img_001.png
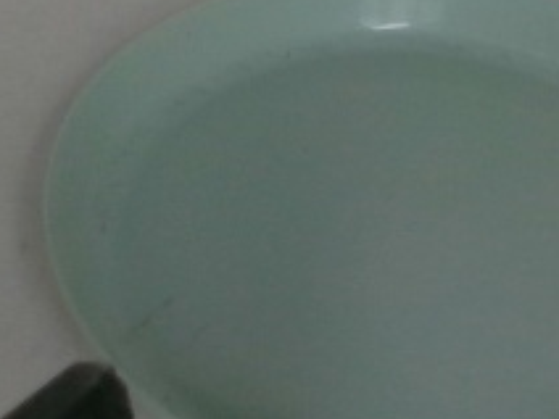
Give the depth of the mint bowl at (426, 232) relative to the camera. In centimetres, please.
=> 31.2 cm
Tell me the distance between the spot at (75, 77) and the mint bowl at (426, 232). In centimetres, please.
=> 11.2 cm
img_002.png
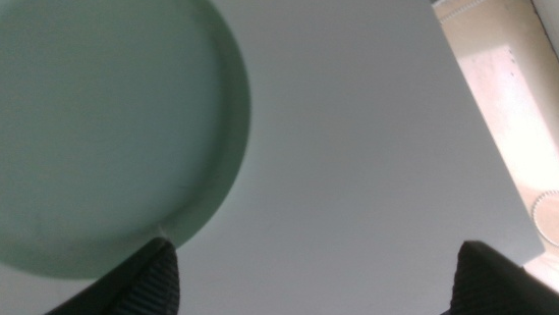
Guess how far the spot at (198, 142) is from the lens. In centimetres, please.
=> 29.5 cm
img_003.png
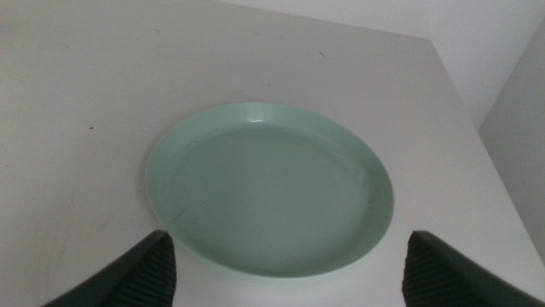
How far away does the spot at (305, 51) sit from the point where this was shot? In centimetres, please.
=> 50.7 cm
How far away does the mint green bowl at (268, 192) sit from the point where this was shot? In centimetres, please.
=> 31.0 cm
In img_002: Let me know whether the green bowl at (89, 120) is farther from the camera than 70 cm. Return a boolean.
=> false
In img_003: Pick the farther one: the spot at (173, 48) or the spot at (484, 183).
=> the spot at (173, 48)
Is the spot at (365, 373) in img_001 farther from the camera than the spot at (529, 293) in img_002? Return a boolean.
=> true
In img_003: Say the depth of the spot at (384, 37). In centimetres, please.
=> 58.2 cm
